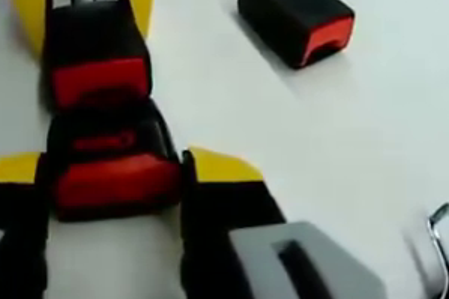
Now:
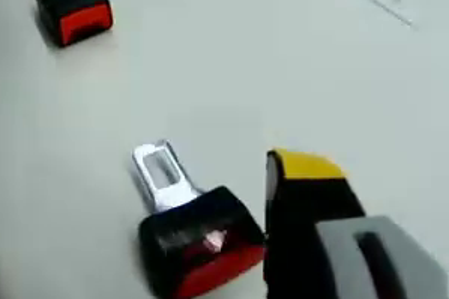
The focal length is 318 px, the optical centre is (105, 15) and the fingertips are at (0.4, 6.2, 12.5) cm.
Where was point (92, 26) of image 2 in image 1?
[330, 44]
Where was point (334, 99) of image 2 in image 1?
out of view
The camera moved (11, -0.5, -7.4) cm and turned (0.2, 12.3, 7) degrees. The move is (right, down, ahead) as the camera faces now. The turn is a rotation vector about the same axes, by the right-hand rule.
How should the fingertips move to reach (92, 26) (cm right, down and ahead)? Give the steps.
In image 1: (330, 44)
Lens distortion: too large to triangulate
Depth ~ 25.4 cm
Right of the camera = (x - centre x) * depth / focal length = (92 - 105) * 25.4 / 318 = -1.0 cm
Down from the camera = (y - centre y) * depth / focal length = (26 - 15) * 25.4 / 318 = 0.9 cm
Offset = (right, down, depth) - fingertips = (-1.0, 0.9, 25.4) - (0.4, 6.2, 12.5) = (-1.4, -5.3, 12.9) cm
Is that point where the fingertips would close? no
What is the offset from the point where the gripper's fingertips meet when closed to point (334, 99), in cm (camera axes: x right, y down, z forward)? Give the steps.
In image 1: out of view, so can't triangulate
Depth ~ 17.7 cm
Right of the camera ~ 16.2 cm
Down from the camera ~ 6.0 cm
Offset = (right, down, depth) - fingertips = (16.2, 6.0, 17.7) - (0.4, 6.2, 12.5) = (15.8, -0.2, 5.2) cm
Is that point where the fingertips would close? no
